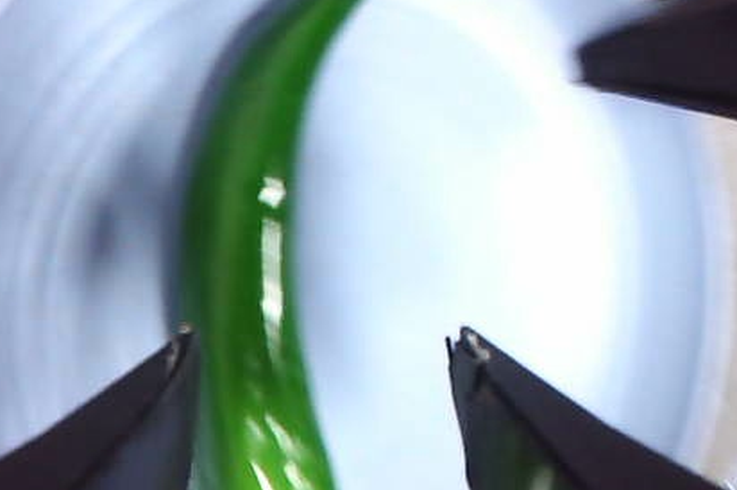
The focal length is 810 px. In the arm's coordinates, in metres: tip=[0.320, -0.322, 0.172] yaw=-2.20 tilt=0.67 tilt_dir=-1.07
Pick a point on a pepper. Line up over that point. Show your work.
Pepper: at (262, 353)
Where the gripper would land: (250, 367)
Gap right in the image ≈ 0.003 m
Gap up in the image ≈ 0.003 m
Image right, in the arm's axes = (cos(yaw), sin(yaw)) = (cos(-2.20), sin(-2.20)) = (-0.589, -0.808)
Image up, in the arm's axes = (-sin(yaw), cos(yaw)) = (0.808, -0.589)
Move = gap right × image right + gap up × image up = 0.003 × (-0.589, -0.808) + 0.003 × (0.808, -0.589) = (0.001, -0.004) m
New position = tip + move = (0.320, -0.322) + (0.001, -0.004) = (0.321, -0.326) m
Distance to move = √(0.001² + (-0.004)²) = 0.004 m
Lined up to begin with (within 0.02 m)? 0.004 < 0.02, so yes
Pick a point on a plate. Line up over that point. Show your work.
Plate: at (9, 208)
Where the gripper would land: (250, 367)
Gap right in the image ≈ -0.053 m
Gap up in the image ≈ 0.036 m
Image right, in the arm's axes = (cos(yaw), sin(yaw)) = (cos(-2.20), sin(-2.20)) = (-0.589, -0.808)
Image up, in the arm's axes = (-sin(yaw), cos(yaw)) = (0.808, -0.589)
Move = gap right × image right + gap up × image up = -0.053 × (-0.589, -0.808) + 0.036 × (0.808, -0.589) = (0.060, 0.022) m
New position = tip + move = (0.320, -0.322) + (0.060, 0.022) = (0.380, -0.300) m
Distance to move = √(0.060² + 0.022²) = 0.064 m
Lined up to begin with (within 0.02 m)? 0.064 ≥ 0.02, so no
